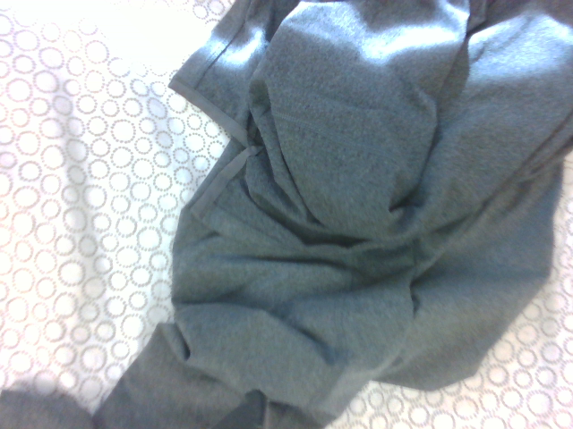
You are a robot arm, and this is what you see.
Question: Report the point-to-point distance between the surface at [327, 349] and the surface at [455, 82]. (in millimeters) A rough figure will do.
Answer: 198 millimeters

Question: How far into the scene is the surface at [197, 231], counting from the camera (millimeters)? A rough figure will do.
Answer: 371 millimeters

Question: Find the distance between the surface at [455, 82] and the camera. (in millimeters) A rough figure will do.
Answer: 370 millimeters

Question: How far does the camera sit from the surface at [134, 382] (millimeters)? A rough figure will do.
Answer: 362 millimeters

Question: depth of the surface at [165, 354]
(in millimeters) A rough figure will do.
Answer: 361 millimeters

Question: Say whether the surface at [226, 349] is located less than 150 millimeters from the camera that shot this. (Y/N)
Answer: N

